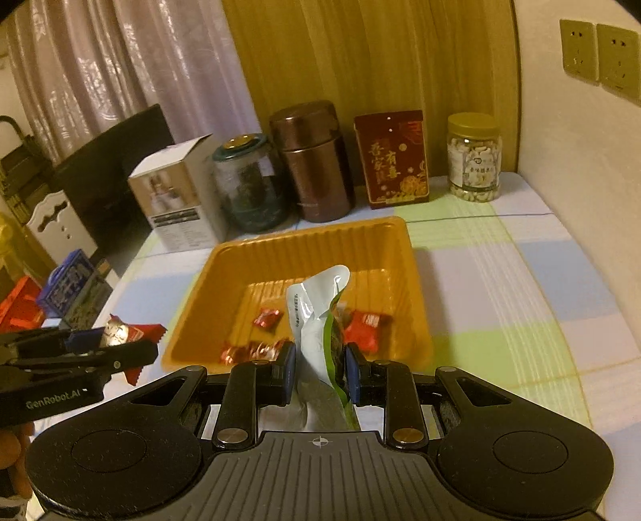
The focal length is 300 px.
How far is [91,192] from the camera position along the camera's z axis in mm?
664

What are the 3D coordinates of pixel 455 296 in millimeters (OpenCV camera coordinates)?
(161, 23, 335)

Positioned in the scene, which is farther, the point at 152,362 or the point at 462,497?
the point at 152,362

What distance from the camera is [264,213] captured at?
0.50 metres

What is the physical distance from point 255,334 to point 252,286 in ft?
0.30

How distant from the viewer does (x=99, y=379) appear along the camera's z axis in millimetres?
125

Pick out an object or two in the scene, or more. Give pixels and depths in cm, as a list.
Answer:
- silver-green pouch [317,321]: 13.0 cm
- orange tray [305,245]: 39.1 cm
- red-and-gold snack packet [134,335]: 18.0 cm

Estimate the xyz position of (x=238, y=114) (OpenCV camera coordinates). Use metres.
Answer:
(-0.393, -0.773, 1.238)

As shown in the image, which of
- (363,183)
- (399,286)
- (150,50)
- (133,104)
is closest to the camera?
(399,286)

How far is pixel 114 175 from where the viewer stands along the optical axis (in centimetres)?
62.6

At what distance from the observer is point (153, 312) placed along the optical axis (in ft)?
1.43

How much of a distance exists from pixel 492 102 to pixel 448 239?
0.29m

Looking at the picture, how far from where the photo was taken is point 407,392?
74mm

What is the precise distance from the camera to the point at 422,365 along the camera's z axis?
219mm

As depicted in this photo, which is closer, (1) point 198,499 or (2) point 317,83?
(1) point 198,499

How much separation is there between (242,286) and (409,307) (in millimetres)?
252

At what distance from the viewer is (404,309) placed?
0.29 meters

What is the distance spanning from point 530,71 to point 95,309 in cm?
126.3
